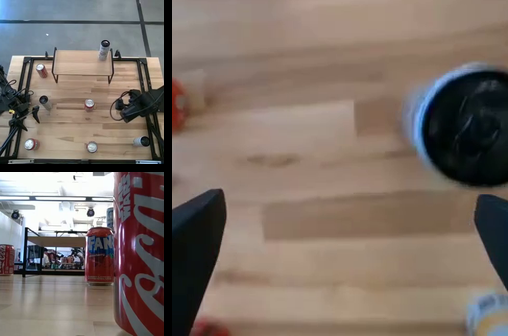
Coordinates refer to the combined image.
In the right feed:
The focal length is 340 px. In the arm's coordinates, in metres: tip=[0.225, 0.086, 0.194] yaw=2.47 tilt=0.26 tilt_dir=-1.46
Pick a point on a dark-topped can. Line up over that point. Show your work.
Dark-topped can: pixel (479, 124)
Spot straight below the gripper: (381, 129)
Error right in the image ≈ 0.047 m
Error up in the image ≈ 0.022 m
Image right, in the arm's axes = (cos(yaw), sin(yaw)) = (cos(2.47), sin(2.47)) = (-0.783, 0.622)
Image up, in the arm's axes = (-sin(yaw), cos(yaw)) = (-0.622, -0.783)
Move = error right · image right + error up · image up = 0.047 · (-0.783, 0.622) + 0.022 · (-0.622, -0.783) = (-0.050, 0.012) m
Goal = tip + move = (0.225, 0.086) + (-0.050, 0.012) = (0.175, 0.098) m
Length of the move = √((-0.050)² + 0.012²) = 0.051 m
Lined up to begin with (within 0.02 m)? 0.051 ≥ 0.02, so no
